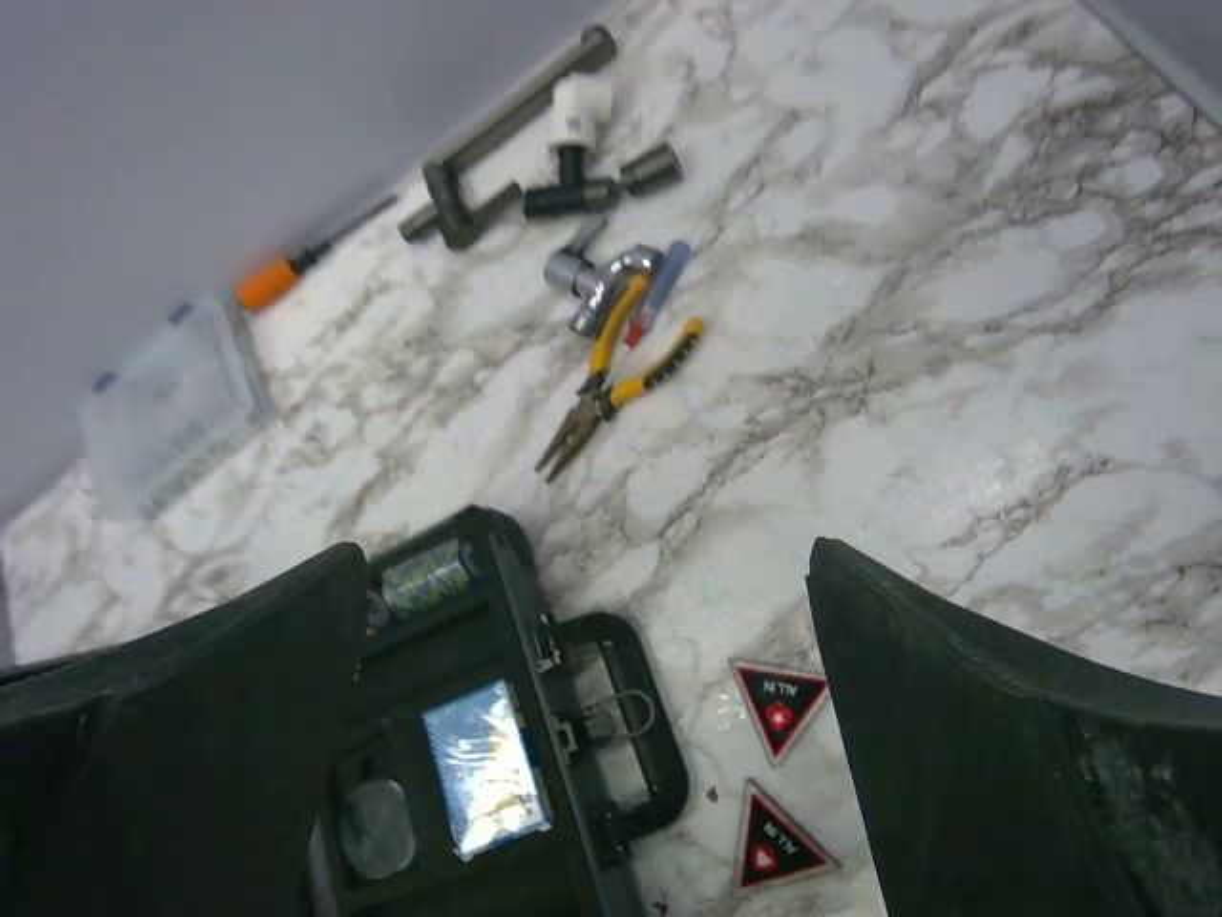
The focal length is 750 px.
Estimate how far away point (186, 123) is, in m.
0.562
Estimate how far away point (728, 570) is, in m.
0.494
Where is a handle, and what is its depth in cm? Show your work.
Position in the image: (600, 629)
Endpoints: (595, 613), (659, 829)
Span in pixels = sqrt((659 - 595)**2 + (829 - 613)**2) = 225 px
Actual span ~ 13.8 cm
Depth = focal length * actual span / span in pixels = 750 * 13.8 / 225 = 46.0 cm
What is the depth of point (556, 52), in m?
0.639
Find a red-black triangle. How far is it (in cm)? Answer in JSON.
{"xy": [783, 698], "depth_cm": 46.0}
